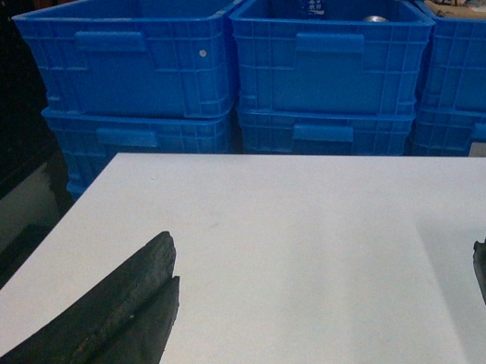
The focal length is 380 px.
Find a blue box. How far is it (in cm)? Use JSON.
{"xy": [148, 51], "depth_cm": 55.4}
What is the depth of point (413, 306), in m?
0.371
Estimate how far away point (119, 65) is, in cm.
57.1
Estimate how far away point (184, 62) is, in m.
0.564
